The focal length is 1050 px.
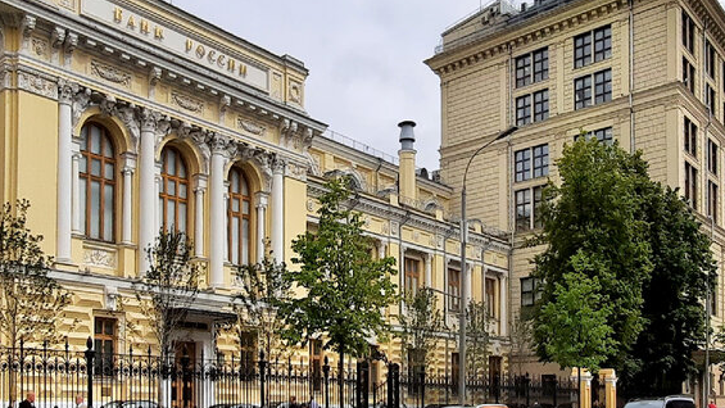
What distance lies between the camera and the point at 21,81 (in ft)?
109

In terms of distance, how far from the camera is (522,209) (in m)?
64.6

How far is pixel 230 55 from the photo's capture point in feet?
134

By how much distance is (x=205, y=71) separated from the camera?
3886 cm

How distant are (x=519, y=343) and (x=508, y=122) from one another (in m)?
14.3

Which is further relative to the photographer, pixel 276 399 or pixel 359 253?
pixel 276 399

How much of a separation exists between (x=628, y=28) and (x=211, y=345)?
108ft

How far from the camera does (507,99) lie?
65.6 metres

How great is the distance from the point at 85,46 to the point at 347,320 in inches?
592

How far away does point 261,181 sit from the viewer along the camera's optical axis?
42.4m

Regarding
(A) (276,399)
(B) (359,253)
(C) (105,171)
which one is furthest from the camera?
(C) (105,171)

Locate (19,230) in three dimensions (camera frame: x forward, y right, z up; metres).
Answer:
(31.31, -9.91, -0.74)

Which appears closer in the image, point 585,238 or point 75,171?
point 75,171

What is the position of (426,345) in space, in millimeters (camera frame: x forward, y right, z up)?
(46686, 2862, -6231)

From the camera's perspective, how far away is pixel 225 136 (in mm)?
39992

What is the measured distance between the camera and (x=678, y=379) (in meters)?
46.9

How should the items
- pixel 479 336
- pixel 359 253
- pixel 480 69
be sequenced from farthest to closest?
pixel 480 69, pixel 479 336, pixel 359 253

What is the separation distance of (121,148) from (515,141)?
110ft

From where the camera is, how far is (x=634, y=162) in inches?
1770

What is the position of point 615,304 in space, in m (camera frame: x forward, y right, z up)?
(40.78, 9.87, -3.92)

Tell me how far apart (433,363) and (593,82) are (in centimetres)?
2083

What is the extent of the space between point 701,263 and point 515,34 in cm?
2302
